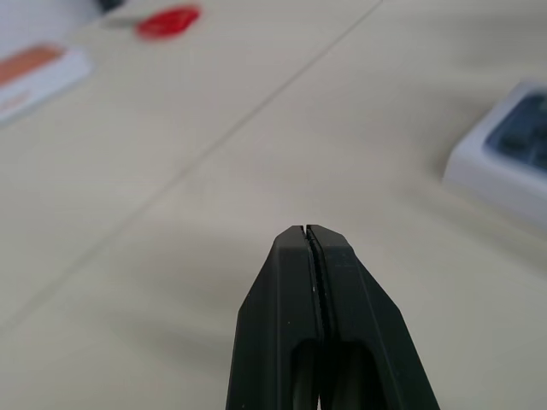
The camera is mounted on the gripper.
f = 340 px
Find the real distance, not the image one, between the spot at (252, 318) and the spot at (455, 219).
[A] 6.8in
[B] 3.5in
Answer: [A] 6.8in
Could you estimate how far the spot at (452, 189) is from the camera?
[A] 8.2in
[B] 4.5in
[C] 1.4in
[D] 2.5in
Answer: [A] 8.2in
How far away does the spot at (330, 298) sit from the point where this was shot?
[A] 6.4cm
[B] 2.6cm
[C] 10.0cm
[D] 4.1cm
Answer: [A] 6.4cm
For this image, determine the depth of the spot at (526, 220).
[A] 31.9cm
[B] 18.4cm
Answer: [B] 18.4cm
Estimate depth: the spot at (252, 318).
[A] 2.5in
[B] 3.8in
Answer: [A] 2.5in
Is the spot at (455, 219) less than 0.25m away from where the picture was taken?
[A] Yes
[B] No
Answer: [A] Yes
